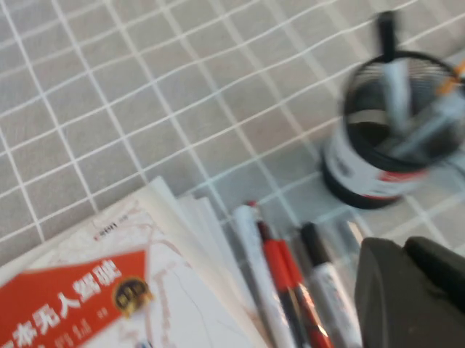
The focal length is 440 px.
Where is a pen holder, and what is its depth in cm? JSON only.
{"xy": [385, 145], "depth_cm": 29.6}
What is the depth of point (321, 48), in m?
0.433
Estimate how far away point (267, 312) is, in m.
0.334
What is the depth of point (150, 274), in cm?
33.0
